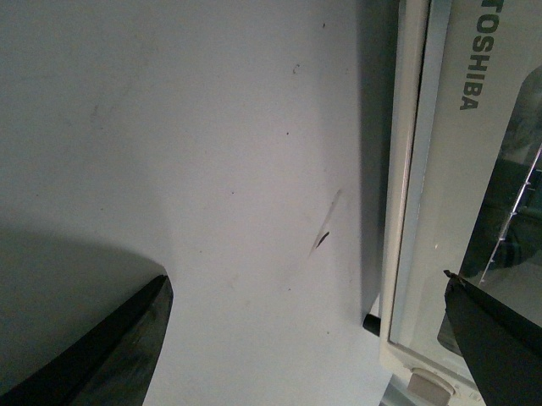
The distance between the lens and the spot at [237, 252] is 0.123 m.
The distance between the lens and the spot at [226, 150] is 0.101 m.
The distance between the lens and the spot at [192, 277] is 0.107 m.
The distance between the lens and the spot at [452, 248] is 0.187 m.
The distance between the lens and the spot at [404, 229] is 0.198 m.
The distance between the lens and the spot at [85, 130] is 0.067 m.
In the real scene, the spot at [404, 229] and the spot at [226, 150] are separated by 0.137 m, point to point.
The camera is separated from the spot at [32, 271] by 0.069 m.
